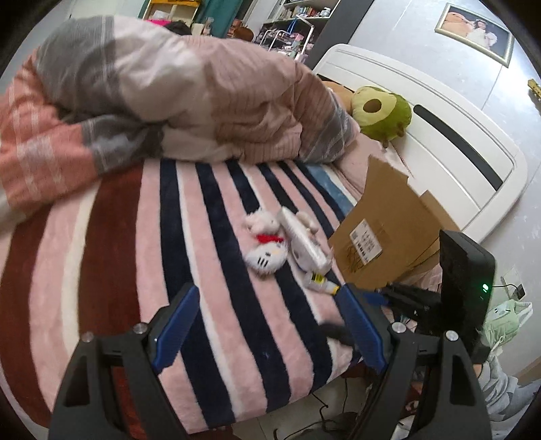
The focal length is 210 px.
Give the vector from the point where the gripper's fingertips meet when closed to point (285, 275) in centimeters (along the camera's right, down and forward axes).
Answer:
(2.2, 3.0, 15.1)

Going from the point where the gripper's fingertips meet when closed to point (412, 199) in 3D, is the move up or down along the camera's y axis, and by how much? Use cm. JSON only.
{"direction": "up", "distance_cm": 7.2}

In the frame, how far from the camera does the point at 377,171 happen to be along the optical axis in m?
0.281

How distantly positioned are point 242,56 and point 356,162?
46.2 centimetres

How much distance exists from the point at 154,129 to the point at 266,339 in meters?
0.395

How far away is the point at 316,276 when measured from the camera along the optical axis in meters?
0.274

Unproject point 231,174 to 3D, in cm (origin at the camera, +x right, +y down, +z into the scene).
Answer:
(-7.6, -10.7, 39.6)

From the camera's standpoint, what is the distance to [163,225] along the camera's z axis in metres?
0.247

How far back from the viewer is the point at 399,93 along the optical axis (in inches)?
28.37

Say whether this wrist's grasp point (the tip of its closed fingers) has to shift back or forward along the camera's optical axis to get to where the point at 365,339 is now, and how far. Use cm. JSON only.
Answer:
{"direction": "back", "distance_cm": 5.4}

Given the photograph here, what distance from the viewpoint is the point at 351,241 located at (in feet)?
1.025

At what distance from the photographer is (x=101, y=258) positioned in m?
0.177

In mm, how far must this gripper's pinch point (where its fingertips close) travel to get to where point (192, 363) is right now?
121

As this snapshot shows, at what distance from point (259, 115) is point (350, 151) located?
38.7 cm

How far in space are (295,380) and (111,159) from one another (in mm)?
394

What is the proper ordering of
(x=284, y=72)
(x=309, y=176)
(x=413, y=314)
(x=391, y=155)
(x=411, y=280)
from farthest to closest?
(x=391, y=155) → (x=309, y=176) → (x=284, y=72) → (x=411, y=280) → (x=413, y=314)

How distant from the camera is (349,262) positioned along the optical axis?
31.1 cm

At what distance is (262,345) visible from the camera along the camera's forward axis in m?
0.202

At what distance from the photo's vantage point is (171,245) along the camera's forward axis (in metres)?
0.235

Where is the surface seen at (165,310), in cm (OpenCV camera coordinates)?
(-5.1, 4.0, 8.7)

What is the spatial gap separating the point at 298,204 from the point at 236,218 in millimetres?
143

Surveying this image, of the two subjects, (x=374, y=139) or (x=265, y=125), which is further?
(x=374, y=139)

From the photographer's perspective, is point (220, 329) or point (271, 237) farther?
point (271, 237)

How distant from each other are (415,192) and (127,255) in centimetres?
35.5

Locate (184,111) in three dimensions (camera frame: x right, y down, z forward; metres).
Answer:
(-0.146, -0.200, 0.291)

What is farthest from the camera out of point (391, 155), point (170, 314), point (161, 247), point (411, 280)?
point (391, 155)

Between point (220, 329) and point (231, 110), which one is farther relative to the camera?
point (231, 110)
